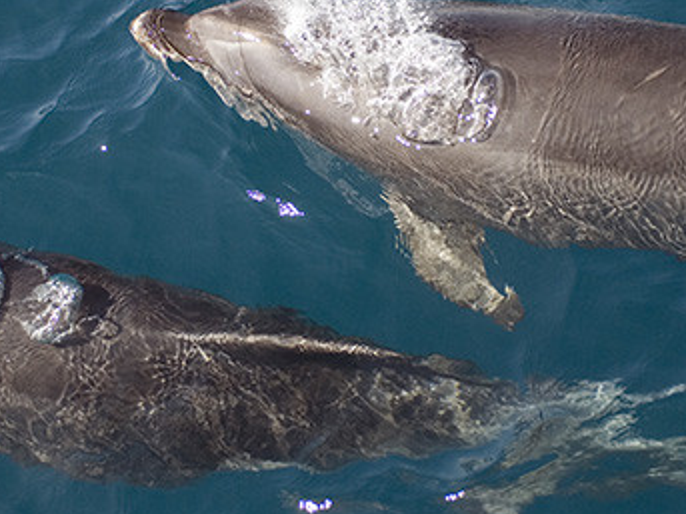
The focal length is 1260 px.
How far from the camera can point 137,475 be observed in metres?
9.80

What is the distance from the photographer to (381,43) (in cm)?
1045

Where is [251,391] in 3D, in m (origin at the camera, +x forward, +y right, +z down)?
(9.35, -0.67, 0.97)

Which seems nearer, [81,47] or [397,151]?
[397,151]

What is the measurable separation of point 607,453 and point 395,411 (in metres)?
1.55

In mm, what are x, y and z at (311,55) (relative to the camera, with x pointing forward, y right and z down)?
(10707, -274, -1731)

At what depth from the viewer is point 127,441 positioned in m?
9.57

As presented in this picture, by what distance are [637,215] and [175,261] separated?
3.98 meters

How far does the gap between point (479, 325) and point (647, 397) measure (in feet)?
4.79

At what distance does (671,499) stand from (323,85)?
14.1 feet

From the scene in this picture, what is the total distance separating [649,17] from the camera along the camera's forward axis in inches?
456

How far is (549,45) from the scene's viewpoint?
31.9 feet

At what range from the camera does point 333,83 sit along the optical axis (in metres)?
10.6

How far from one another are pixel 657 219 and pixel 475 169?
4.75 ft

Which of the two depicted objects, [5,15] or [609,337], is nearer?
[609,337]

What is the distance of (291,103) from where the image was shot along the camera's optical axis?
10.9 m

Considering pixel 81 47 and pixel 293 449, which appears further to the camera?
pixel 81 47

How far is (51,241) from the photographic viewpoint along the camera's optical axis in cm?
1138

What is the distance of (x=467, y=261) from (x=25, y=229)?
4.09 metres

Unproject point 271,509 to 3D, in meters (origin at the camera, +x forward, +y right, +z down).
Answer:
(9.68, -0.54, 1.88)

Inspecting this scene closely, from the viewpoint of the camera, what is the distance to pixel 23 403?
9.61 m
